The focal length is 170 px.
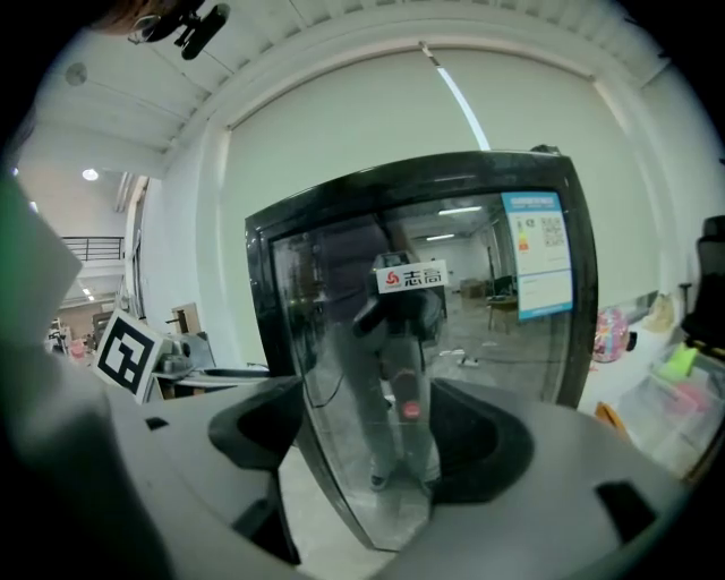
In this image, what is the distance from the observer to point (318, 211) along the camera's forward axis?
0.494 feet

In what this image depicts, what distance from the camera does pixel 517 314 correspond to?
11.9 cm

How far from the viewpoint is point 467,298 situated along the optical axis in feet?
0.42

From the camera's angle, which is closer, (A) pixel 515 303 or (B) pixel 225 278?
(A) pixel 515 303

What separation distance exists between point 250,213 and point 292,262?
3.691ft

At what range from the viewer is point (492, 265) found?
12.1 cm

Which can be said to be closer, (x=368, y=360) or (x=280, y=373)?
(x=368, y=360)

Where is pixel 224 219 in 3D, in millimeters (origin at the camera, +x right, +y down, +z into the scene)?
(-1042, -551, 1007)

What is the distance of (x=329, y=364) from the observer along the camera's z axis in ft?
0.55

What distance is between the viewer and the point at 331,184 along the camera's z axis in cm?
14.3

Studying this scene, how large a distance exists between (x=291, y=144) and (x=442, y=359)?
4.279 ft

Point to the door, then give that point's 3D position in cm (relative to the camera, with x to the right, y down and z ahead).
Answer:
(453, 339), at (7.4, 3.9, 13.1)

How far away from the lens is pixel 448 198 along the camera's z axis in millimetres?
123

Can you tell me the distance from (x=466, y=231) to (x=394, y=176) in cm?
7.6

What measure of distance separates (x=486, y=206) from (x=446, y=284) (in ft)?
0.25

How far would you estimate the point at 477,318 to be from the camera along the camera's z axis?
12.9 cm

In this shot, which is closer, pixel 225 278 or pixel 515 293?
pixel 515 293

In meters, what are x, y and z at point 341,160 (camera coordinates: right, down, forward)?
(-0.121, -0.695, 0.759)
